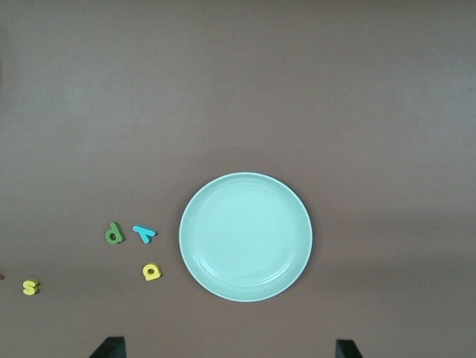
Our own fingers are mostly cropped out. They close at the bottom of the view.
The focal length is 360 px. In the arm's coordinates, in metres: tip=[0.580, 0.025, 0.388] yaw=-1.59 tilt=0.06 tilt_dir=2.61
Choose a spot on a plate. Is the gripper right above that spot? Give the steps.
Plate: at (246, 229)
Spot straight below the gripper: (254, 214)
Error right in the picture ≈ -0.014 m
Error up in the picture ≈ -0.022 m
Picture right, in the arm's axes = (cos(yaw), sin(yaw)) = (cos(-1.59), sin(-1.59)) = (-0.019, -1.000)
Picture up, in the arm's axes = (-sin(yaw), cos(yaw)) = (1.000, -0.019)
Move = error right × picture right + error up × picture up = -0.014 × (-0.019, -1.000) + (-0.022) × (1.000, -0.019) = (-0.022, 0.014) m
Target = tip + move = (0.580, 0.025) + (-0.022, 0.014) = (0.558, 0.039) m
Distance to move = √((-0.022)² + 0.014²) = 0.026 m
Lined up (within 0.02 m)? 0.026 ≥ 0.02, so no
